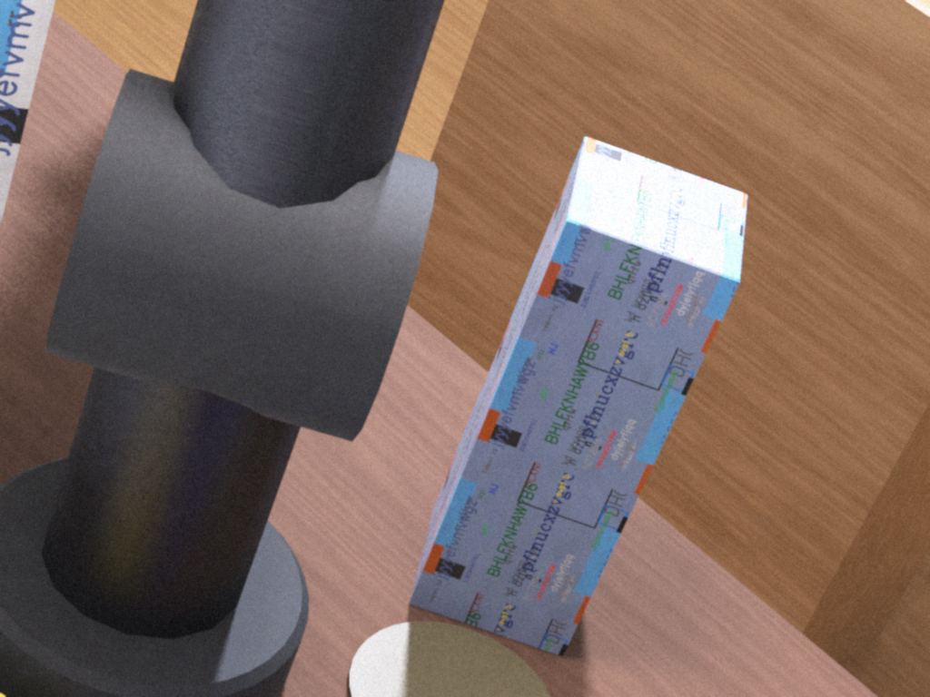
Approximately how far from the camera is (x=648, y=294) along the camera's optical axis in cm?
91.9

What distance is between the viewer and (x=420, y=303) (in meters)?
2.424

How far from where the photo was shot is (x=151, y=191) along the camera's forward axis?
0.797 m

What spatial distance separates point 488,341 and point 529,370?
1.430 m

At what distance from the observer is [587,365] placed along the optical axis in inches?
37.04

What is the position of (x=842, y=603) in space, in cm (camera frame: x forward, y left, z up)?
(225.8, -35.6, -24.1)

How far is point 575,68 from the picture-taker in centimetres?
220.9

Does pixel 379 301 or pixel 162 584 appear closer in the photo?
pixel 379 301

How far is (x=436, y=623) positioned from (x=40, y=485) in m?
0.178

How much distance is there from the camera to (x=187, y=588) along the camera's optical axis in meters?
0.896

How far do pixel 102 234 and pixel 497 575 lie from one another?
0.284 metres

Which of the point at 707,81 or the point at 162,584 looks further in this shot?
the point at 707,81

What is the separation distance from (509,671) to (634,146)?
4.055 ft

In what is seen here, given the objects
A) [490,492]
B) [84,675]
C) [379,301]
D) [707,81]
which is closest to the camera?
[379,301]

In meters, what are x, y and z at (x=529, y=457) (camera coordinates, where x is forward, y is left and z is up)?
(0.970, -0.026, -0.044)

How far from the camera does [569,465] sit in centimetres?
96.9

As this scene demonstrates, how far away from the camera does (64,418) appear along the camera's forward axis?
1.048 meters

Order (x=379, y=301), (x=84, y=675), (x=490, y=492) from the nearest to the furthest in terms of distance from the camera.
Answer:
1. (x=379, y=301)
2. (x=84, y=675)
3. (x=490, y=492)

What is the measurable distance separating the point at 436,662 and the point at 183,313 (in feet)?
0.822

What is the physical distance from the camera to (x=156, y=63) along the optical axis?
9.490 ft

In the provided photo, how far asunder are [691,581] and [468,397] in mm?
144

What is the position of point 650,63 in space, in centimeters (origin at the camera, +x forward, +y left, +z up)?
(215.1, -16.7, 25.7)

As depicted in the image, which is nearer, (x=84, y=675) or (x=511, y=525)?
(x=84, y=675)
